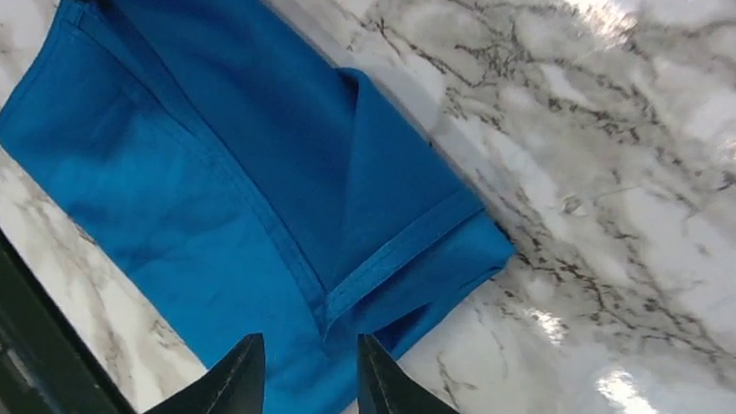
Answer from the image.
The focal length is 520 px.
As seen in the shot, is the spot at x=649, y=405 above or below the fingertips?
below
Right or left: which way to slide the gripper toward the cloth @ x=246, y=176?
left
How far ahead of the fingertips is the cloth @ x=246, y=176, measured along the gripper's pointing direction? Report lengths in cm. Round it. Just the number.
10
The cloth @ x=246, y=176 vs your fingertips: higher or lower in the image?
higher
